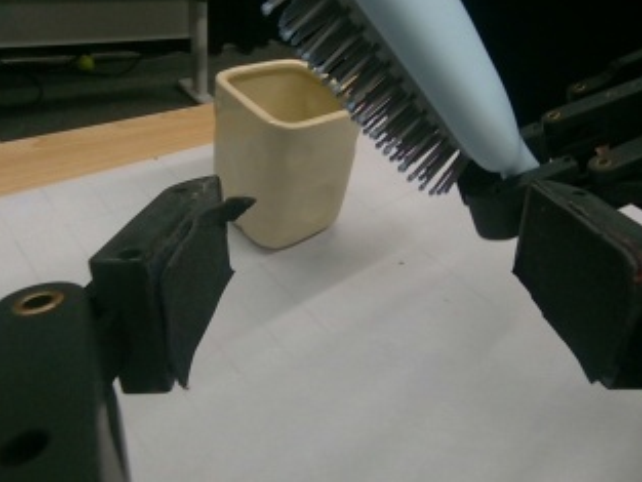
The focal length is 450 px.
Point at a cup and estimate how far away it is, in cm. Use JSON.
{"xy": [288, 163], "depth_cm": 27.4}
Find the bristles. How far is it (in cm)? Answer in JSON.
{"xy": [378, 87], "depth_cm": 14.3}
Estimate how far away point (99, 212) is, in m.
0.324
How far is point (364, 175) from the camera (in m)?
0.436
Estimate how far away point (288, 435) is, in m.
0.237
